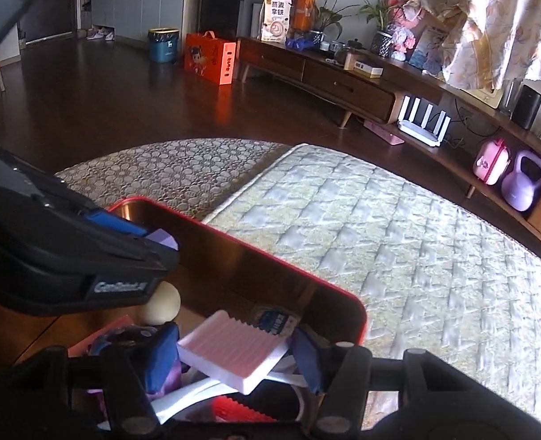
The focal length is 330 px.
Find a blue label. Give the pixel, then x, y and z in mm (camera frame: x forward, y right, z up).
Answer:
[274,321], at (207, 3, -65)

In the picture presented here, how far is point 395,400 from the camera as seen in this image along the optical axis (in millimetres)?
197

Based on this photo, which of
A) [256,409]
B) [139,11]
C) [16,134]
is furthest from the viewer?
[139,11]

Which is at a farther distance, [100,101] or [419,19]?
[100,101]

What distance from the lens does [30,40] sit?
3289 mm

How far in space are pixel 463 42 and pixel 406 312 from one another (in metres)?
1.60

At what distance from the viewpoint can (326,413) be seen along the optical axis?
0.191ft

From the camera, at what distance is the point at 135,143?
139.2 centimetres

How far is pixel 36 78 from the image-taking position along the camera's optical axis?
2168 mm

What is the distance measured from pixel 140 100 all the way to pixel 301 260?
186.1 centimetres

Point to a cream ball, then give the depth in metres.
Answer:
(162,303), 0.197 metres

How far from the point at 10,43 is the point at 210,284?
428.8 centimetres

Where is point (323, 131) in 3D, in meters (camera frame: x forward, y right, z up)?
(1.743, 0.290, 0.483)

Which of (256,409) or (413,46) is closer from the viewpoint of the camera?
(256,409)

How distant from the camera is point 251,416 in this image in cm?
13.2

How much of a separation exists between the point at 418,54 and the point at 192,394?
1.92 m

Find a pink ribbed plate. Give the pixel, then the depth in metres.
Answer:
(234, 352), 0.130 metres

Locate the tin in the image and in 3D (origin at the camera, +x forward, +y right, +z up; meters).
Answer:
(334, 288), at (0.188, 0.037, -0.039)

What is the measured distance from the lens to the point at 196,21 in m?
2.30

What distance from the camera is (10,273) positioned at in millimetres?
61

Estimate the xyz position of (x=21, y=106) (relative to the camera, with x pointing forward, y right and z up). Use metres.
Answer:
(1.694, -1.657, 0.839)
